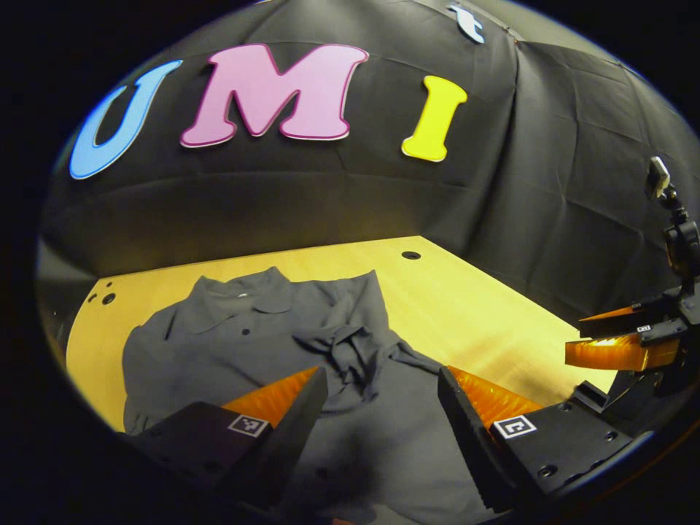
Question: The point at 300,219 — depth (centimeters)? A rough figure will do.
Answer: 58 cm.

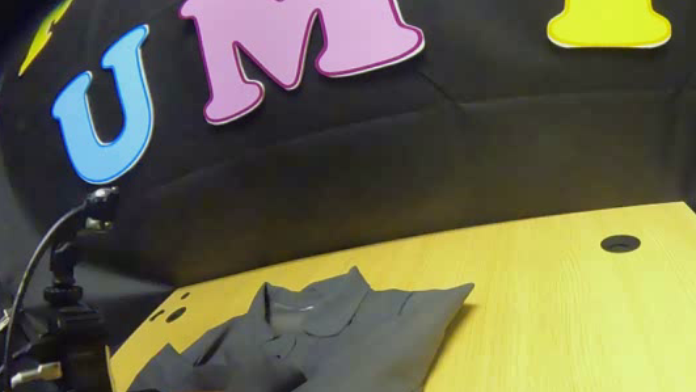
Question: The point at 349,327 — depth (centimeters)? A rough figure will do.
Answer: 51 cm.

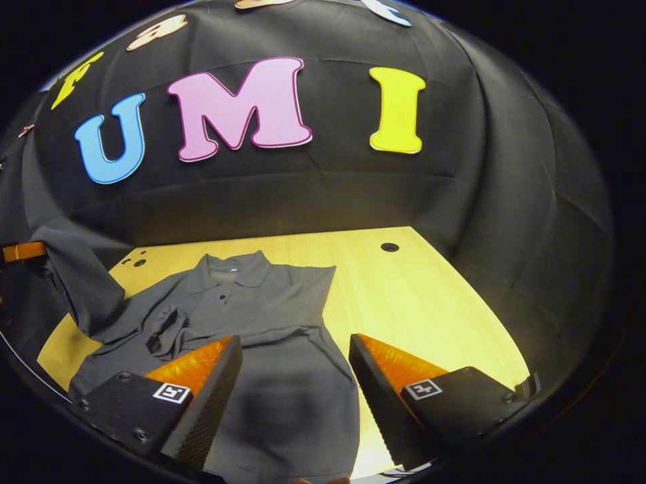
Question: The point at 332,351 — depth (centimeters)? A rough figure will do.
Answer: 30 cm.

